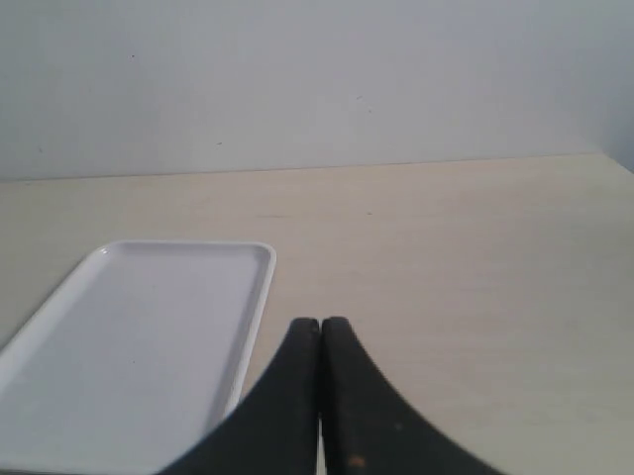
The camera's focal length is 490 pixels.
The side-to-side move that centers the gripper on the white tray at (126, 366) is 145 millimetres to the left.
In the wrist camera image, the vertical offset of the white tray from the gripper's pointing line is 165 millimetres down.
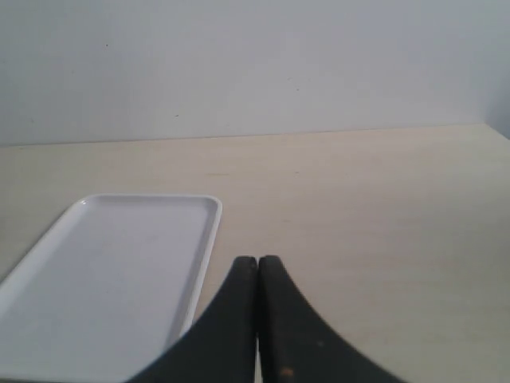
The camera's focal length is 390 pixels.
The side-to-side move that centers the gripper on the white tray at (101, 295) is 145 millimetres to the left.
In the wrist camera image, the vertical offset of the white tray from the gripper's pointing line is 165 millimetres down.
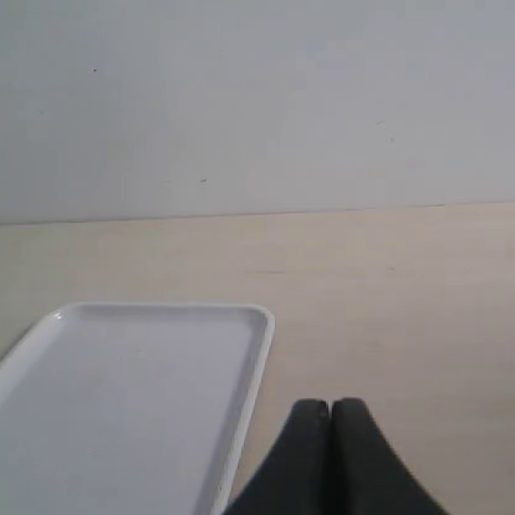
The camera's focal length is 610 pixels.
The side-to-side move that centers the gripper on the white tray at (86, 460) is 145 millimetres to the left.
In the wrist camera image, the vertical offset of the white tray from the gripper's pointing line is 165 millimetres down.
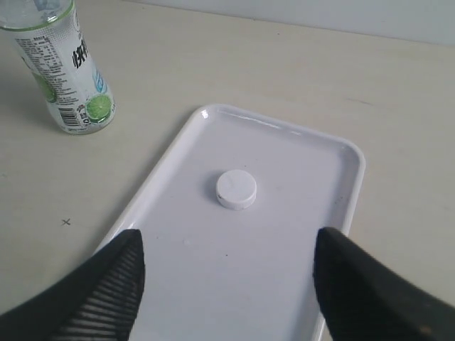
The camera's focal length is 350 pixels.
The side-to-side move that centers the gripper on the bottle is 156 millimetres to the left.
In the wrist camera image, the vertical offset of the white tray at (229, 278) from the gripper's pointing line is 128 millimetres down.
